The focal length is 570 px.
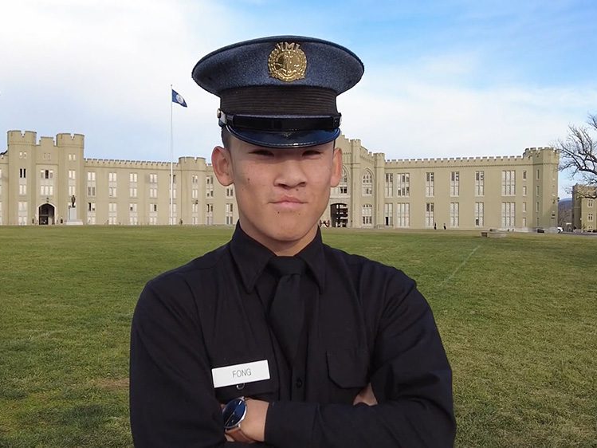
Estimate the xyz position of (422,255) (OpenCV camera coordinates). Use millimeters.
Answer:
(4736, 1205, 21782)

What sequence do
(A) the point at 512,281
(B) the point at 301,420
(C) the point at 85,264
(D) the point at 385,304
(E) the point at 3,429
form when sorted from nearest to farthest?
(B) the point at 301,420
(D) the point at 385,304
(E) the point at 3,429
(A) the point at 512,281
(C) the point at 85,264

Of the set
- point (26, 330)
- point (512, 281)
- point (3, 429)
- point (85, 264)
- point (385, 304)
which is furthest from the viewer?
point (85, 264)

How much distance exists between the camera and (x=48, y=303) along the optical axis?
35.4ft

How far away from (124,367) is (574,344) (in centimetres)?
627

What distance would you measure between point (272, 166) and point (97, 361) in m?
5.76

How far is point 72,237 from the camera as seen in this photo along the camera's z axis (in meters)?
30.4

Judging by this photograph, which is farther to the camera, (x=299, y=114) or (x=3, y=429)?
(x=3, y=429)

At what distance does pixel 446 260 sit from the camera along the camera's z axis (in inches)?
783

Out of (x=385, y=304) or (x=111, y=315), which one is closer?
(x=385, y=304)

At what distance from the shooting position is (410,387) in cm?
201

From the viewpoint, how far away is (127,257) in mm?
19448

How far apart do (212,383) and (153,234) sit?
3495 cm

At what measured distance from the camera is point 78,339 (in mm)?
7989

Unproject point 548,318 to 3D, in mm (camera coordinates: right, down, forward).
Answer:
(4504, 1699, 10235)

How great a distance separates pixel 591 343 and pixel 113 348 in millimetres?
6795

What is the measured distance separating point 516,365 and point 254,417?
613 centimetres

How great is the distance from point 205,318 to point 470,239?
36.4 m

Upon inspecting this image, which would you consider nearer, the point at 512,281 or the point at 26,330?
the point at 26,330

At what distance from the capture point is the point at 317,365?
1.99 metres

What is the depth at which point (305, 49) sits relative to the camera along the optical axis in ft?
7.02

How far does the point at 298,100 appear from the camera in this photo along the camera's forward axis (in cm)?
211

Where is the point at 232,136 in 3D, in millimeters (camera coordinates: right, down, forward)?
(-239, -316, 2054)
